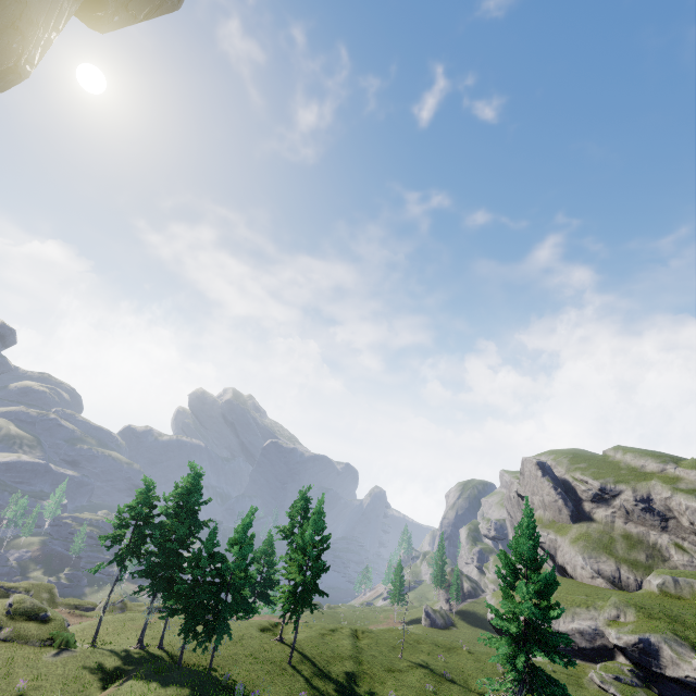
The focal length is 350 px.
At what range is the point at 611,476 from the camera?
6506 centimetres

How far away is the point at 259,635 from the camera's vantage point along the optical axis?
33344mm

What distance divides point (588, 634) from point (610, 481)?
102ft

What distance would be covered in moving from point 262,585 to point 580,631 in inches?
1545

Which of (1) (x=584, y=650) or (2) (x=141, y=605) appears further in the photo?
(2) (x=141, y=605)

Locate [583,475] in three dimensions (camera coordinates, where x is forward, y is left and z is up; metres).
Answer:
(67.62, -45.75, -24.83)

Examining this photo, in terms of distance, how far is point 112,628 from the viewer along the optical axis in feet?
105

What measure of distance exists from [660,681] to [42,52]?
5981 centimetres

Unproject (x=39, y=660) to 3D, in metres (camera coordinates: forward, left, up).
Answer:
(23.25, 20.60, -20.89)

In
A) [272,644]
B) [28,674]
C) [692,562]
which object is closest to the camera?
[28,674]

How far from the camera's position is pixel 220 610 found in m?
25.6

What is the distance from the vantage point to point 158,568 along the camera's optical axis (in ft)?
89.0

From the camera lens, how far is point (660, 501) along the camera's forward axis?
57.2m

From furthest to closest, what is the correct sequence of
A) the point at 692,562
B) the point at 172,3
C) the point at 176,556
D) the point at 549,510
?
the point at 549,510 > the point at 692,562 > the point at 176,556 > the point at 172,3

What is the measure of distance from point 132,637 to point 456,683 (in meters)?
28.8

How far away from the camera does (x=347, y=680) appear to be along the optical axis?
29.2 meters

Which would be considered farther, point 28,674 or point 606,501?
point 606,501

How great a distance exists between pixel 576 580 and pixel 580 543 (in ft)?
18.8

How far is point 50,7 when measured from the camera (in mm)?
1470

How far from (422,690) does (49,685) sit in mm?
27319

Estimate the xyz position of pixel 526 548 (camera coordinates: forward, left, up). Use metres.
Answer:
(22.56, -11.60, -13.01)

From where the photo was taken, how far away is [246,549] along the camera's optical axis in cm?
2603

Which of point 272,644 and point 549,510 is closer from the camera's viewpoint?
point 272,644
